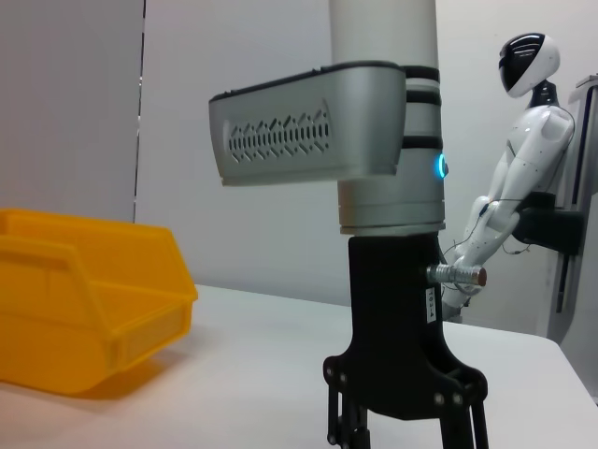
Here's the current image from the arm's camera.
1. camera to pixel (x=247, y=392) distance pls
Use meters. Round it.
0.48
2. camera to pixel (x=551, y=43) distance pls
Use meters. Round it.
1.84
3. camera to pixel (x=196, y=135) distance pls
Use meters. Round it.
0.85
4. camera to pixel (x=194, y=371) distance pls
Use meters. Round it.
0.52
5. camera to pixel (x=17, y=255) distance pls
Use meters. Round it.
0.43
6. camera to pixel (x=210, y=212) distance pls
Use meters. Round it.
0.86
